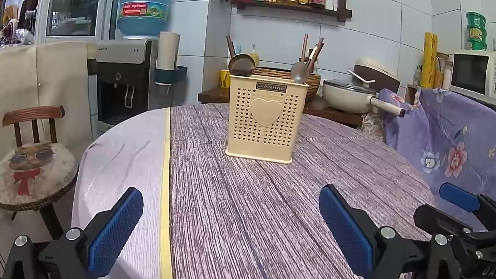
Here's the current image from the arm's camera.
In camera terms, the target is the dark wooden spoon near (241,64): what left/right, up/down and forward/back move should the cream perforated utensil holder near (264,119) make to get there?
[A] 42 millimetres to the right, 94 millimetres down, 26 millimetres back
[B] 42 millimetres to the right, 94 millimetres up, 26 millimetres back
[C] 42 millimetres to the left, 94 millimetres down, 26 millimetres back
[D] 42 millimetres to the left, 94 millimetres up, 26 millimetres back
D
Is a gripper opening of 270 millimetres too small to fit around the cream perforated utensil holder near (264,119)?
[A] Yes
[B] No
B
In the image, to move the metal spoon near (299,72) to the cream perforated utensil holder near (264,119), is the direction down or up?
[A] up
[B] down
B
